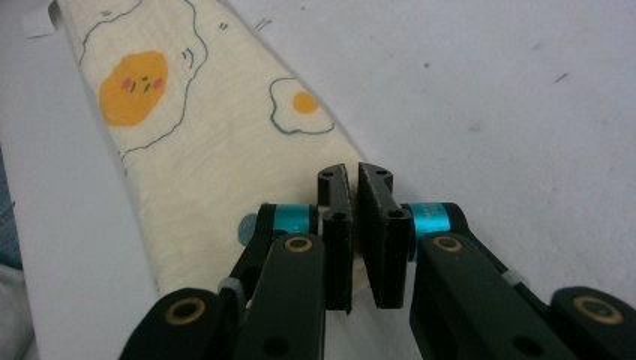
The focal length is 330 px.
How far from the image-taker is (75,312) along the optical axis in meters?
0.14

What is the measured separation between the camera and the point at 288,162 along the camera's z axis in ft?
0.37

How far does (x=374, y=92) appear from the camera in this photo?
0.13 metres

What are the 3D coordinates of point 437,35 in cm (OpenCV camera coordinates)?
(4.7, -5.7, 12.8)

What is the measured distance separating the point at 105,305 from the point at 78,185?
64mm

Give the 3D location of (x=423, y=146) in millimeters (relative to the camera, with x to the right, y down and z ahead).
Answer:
(37, -12, 115)

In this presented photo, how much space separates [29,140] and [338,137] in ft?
0.60

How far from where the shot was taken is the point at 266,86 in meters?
0.14

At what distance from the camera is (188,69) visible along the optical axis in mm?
161

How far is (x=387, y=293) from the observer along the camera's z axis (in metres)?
0.08

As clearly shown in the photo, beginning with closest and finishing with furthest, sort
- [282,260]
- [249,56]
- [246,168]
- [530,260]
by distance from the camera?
[282,260], [530,260], [246,168], [249,56]

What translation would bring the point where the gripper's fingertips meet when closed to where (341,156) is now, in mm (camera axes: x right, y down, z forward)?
(0, -15, 5)

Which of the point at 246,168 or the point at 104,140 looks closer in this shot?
the point at 246,168

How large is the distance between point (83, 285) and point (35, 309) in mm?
27

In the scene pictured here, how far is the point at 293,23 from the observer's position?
0.15 meters

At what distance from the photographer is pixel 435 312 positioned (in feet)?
0.20

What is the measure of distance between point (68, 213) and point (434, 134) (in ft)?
0.56

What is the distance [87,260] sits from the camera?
14.3cm

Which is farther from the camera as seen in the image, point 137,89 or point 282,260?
point 137,89

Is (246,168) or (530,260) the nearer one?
(530,260)

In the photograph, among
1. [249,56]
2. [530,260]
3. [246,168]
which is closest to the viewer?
[530,260]

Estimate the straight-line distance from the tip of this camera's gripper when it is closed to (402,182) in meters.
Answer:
0.02

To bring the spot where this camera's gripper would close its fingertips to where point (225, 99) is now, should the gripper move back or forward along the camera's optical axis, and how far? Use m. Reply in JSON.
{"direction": "forward", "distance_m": 0.029}

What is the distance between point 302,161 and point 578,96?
92 millimetres

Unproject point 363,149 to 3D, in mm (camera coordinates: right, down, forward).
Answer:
(17, -11, 121)

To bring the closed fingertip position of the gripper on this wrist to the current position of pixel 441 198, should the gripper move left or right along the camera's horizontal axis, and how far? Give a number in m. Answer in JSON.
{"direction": "right", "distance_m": 0.032}

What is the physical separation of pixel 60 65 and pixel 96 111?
58 mm
